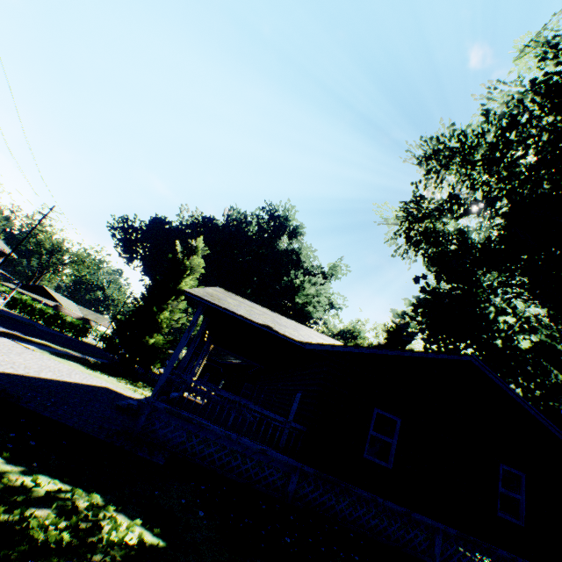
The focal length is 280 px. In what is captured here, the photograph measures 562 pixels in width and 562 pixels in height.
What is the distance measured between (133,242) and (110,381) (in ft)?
126

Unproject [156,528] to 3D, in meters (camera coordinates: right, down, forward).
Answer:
(-1.84, 3.66, 4.16)

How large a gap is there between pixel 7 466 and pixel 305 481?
7480 millimetres

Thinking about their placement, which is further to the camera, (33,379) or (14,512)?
(33,379)

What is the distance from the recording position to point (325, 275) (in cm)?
5953

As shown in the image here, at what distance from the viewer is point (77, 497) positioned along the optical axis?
4230mm

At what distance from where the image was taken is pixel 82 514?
3906 millimetres

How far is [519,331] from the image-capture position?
16.4 m

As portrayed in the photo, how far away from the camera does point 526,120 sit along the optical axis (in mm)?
17391

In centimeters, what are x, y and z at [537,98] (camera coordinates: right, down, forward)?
(1665, -1181, 1822)

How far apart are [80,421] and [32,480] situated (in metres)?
3.91

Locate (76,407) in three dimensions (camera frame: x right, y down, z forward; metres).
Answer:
(-6.29, 3.91, 8.66)

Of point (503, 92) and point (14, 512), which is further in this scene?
point (503, 92)

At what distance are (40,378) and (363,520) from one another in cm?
1209

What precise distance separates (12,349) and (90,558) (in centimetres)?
1485

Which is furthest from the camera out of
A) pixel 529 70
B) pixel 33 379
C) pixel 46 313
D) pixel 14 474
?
pixel 46 313

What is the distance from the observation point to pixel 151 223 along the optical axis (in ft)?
156

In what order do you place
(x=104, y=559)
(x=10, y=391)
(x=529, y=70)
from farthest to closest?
(x=529, y=70)
(x=10, y=391)
(x=104, y=559)

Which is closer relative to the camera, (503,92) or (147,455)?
(147,455)

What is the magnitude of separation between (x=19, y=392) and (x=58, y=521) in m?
6.14

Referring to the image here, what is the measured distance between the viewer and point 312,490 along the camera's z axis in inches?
452

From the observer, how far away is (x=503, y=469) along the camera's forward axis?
41.6 ft

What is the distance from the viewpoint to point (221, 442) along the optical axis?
8.69 metres
